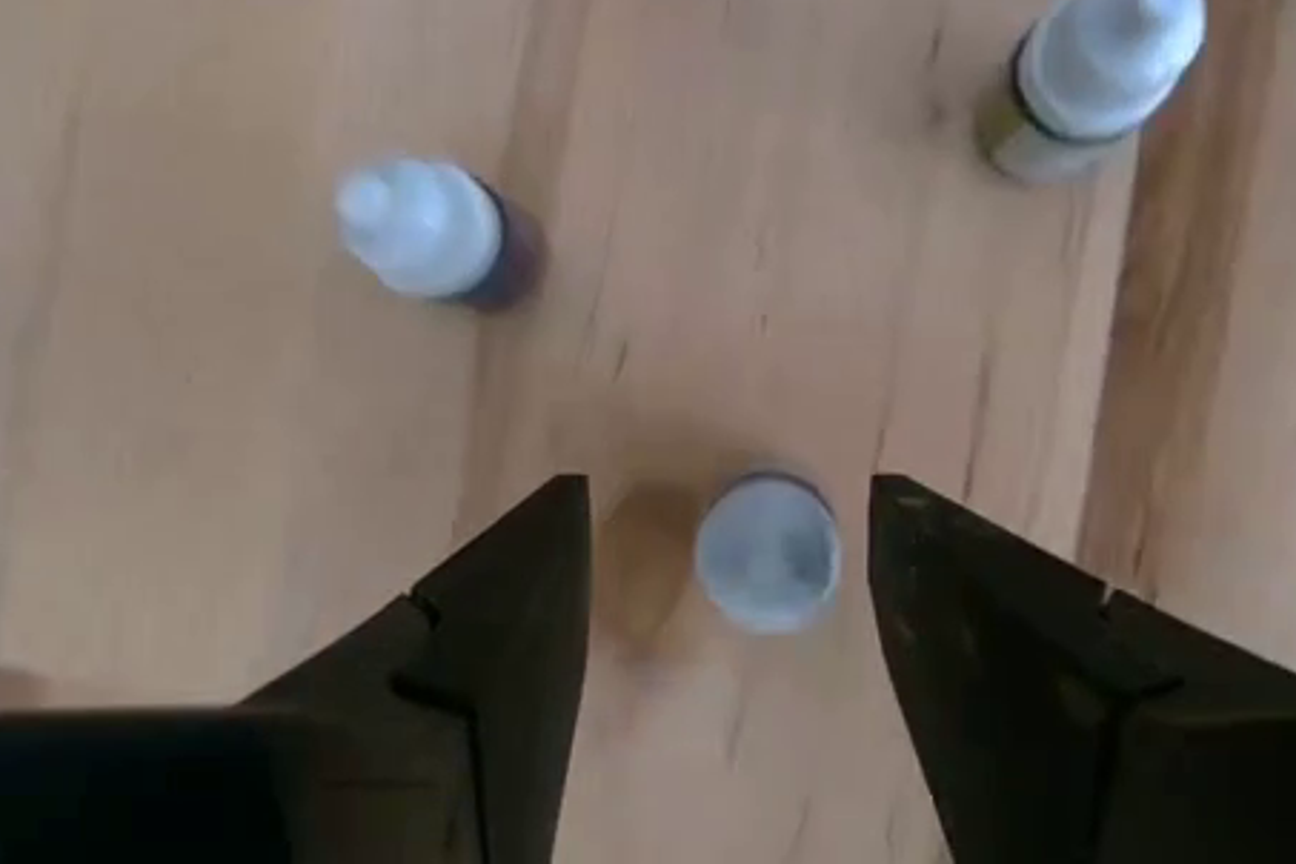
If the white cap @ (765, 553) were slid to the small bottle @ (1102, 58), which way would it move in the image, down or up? up
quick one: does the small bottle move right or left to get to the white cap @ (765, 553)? left
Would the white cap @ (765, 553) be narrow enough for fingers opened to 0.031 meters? yes
